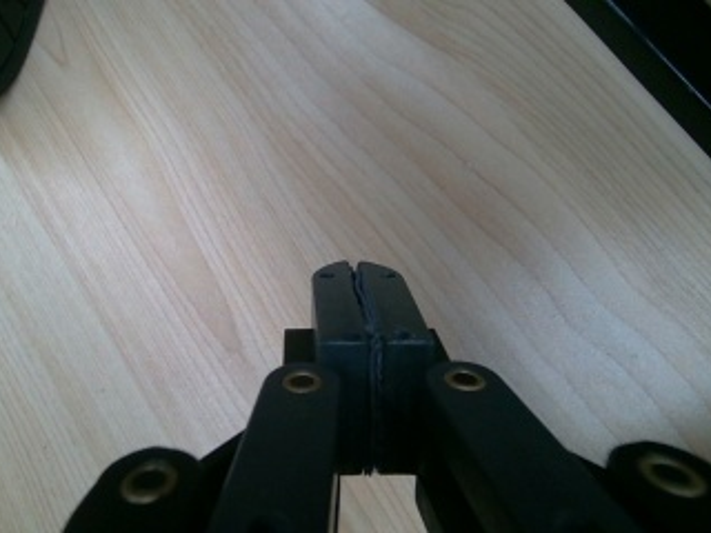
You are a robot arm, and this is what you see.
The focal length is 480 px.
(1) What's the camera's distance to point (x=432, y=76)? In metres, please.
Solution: Its depth is about 0.195 m.
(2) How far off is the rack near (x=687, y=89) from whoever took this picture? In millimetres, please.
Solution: The depth is 188 mm.
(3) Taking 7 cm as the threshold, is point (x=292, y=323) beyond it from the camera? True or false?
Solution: true
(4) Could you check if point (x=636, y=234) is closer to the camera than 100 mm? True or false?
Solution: false
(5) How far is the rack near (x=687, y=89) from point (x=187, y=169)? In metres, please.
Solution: 0.190 m
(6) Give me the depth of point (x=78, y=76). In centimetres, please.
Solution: Maybe 19.2 cm.
